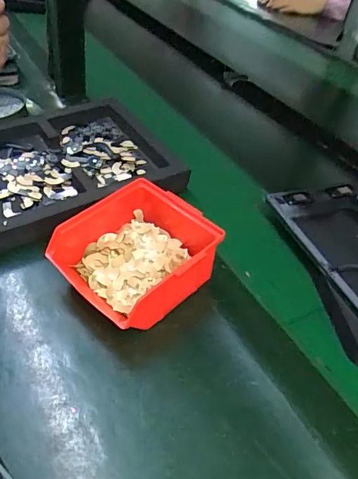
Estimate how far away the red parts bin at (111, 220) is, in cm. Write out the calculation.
Opposite edges: (84, 299), (191, 204)
Real size ≈ 14.1 cm
Size in the image = sqrt((191 - 84)^2 + (299 - 204)^2) = 143 px
Focal length ≈ 410 px
Depth = focal length * real size / size in the image = 410 * 14.1 / 143 = 40.4 cm
